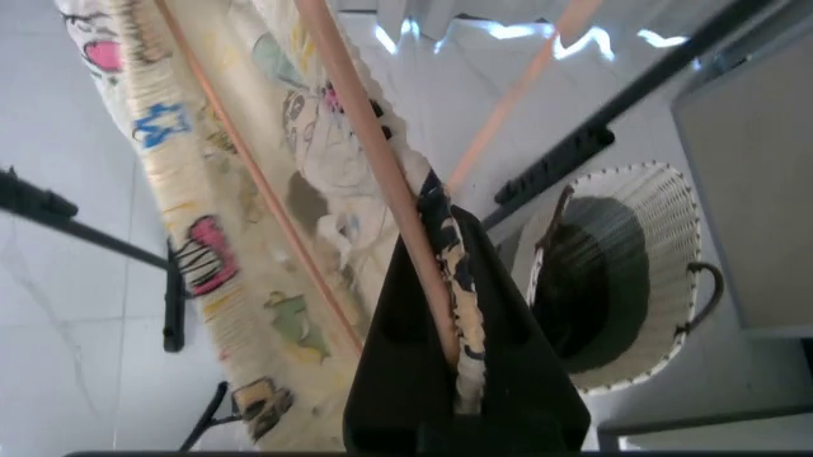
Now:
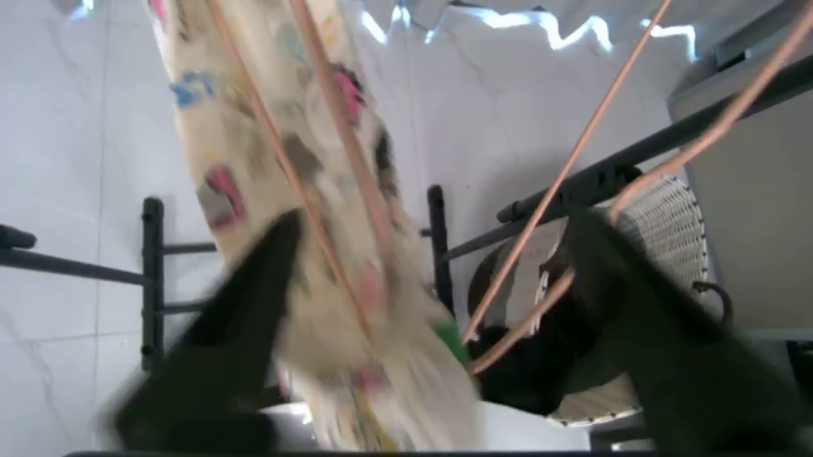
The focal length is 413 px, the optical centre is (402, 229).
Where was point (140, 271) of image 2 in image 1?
[165, 257]
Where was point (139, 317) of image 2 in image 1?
[162, 301]
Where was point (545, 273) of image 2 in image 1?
[540, 250]
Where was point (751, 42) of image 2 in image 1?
[753, 47]
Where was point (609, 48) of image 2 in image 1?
[611, 57]
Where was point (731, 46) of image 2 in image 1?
[733, 53]
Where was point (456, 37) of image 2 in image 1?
[463, 47]
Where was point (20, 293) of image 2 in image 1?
[58, 278]
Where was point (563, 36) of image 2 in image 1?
[566, 46]
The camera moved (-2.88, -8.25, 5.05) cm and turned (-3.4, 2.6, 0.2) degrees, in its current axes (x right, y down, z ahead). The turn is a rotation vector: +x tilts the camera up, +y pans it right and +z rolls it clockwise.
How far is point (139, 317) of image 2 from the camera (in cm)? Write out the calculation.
Same point in image 1: (162, 301)
Lens distortion: small
With the camera's turn undone = (162, 301) rotated by (3.4, -2.6, -0.2) degrees = (139, 279)
Disparity in y = 279 − 317 = -38 px
Pixels from centre = 279 − 229 = 50 px
Depth = (focal length × move down − pixels from centre × move ahead) ÷ disparity = (413 × (-8.25) − 50 × 5.05) ÷ (-38) = (-3407.25 − 252.5) ÷ (-38) = -3659.75 ÷ (-38) = 96.3 cm
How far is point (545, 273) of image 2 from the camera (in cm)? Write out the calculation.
Same point in image 1: (540, 250)
Lens distortion: small
With the camera's turn undone = (540, 250) rotated by (3.4, -2.6, -0.2) degrees = (519, 225)
Disparity in y = 225 − 273 = -48 px
Pixels from centre = 225 − 229 = -4 px
Depth = (focal length × move down − pixels from centre × move ahead) ÷ disparity = (413 × (-8.25) − (-4) × 5.05) ÷ (-48) = (-3407.25 − (-20.2)) ÷ (-48) = -3387.05 ÷ (-48) = 70.6 cm
